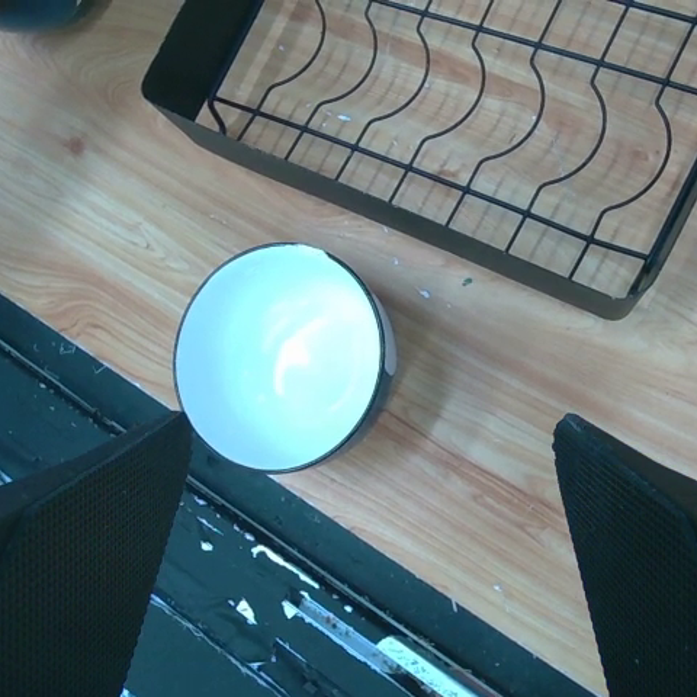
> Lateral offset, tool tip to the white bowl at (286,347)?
Left by 0.055 m
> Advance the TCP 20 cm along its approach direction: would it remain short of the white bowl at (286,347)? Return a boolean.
False
